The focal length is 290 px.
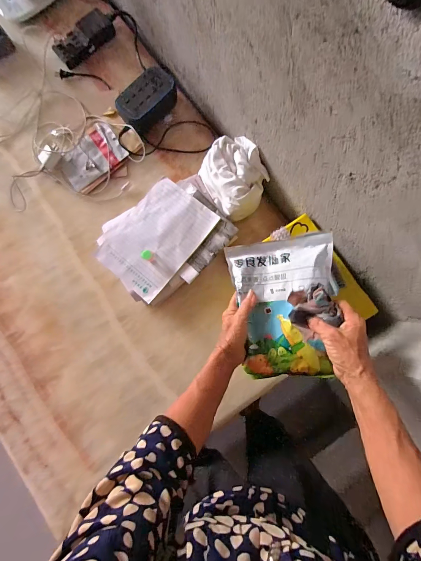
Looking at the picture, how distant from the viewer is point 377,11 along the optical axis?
0.262 metres

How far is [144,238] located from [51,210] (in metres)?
0.281

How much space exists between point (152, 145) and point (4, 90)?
1.463 ft

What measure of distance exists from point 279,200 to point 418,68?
431 millimetres

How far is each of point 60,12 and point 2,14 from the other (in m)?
0.167

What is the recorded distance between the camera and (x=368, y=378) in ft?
1.157

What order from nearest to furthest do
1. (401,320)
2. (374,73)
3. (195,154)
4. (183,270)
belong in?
1. (374,73)
2. (401,320)
3. (183,270)
4. (195,154)

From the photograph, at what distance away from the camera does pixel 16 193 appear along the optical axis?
2.410 feet

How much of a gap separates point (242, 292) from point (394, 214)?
24.5cm

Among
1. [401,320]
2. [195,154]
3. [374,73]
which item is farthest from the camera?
[195,154]

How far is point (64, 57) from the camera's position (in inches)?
30.61

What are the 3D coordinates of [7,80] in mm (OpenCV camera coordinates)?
(-559, -553, 788)

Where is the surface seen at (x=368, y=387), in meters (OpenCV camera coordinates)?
(0.193, 0.131, 0.350)

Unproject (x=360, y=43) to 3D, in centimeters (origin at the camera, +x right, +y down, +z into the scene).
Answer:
(15.5, -24.6, 29.6)

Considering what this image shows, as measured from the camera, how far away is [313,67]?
36.6 cm

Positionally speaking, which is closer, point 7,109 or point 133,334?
point 133,334

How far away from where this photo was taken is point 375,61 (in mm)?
292

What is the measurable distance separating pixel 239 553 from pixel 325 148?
0.502m

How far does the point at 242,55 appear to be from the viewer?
1.539 ft

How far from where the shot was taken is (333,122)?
0.394m

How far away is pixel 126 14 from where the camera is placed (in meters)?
0.797

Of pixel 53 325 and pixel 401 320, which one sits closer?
pixel 401 320

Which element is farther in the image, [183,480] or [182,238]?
[182,238]
